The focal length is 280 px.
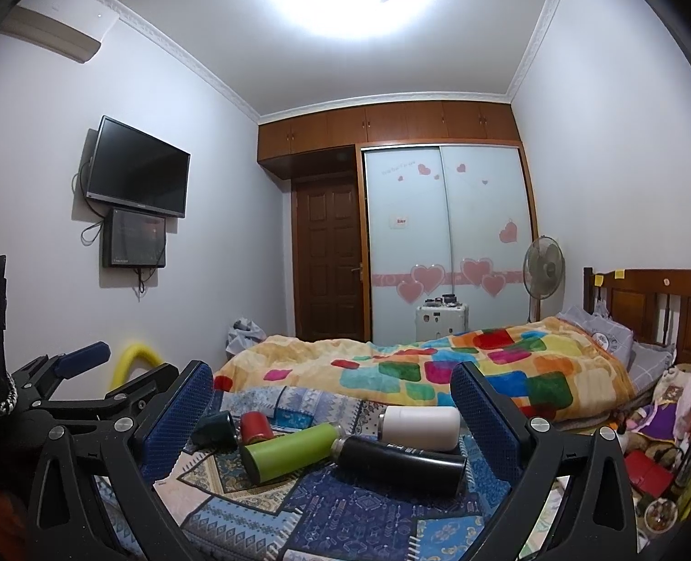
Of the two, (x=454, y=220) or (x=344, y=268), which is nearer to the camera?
(x=454, y=220)

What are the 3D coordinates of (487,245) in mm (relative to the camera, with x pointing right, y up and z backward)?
(1193, 294, -2155)

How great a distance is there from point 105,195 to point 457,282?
246.3 centimetres

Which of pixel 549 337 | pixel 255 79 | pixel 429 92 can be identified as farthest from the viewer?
pixel 429 92

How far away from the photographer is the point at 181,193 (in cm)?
146.6

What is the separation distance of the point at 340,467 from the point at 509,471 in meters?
0.41

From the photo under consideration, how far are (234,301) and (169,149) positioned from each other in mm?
1302

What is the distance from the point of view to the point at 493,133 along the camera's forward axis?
2.08m

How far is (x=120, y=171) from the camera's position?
0.99 m

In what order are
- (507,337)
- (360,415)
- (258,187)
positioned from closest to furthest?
(360,415), (507,337), (258,187)

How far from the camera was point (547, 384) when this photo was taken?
27.07 inches

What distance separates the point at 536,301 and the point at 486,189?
1.04m

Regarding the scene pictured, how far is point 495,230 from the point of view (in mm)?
2134

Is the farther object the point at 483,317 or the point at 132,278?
the point at 483,317

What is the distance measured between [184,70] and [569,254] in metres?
3.06

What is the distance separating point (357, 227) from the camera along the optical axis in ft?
9.87

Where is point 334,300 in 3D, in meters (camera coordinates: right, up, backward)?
(-0.122, -0.214, -3.083)

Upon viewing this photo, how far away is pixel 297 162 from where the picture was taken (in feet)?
8.86

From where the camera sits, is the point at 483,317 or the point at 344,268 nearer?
the point at 483,317

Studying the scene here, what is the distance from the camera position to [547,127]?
1.47 meters

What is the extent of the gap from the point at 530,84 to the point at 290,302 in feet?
10.86

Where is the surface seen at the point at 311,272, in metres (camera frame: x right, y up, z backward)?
(-0.373, 0.087, -3.140)

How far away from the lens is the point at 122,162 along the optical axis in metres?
0.99
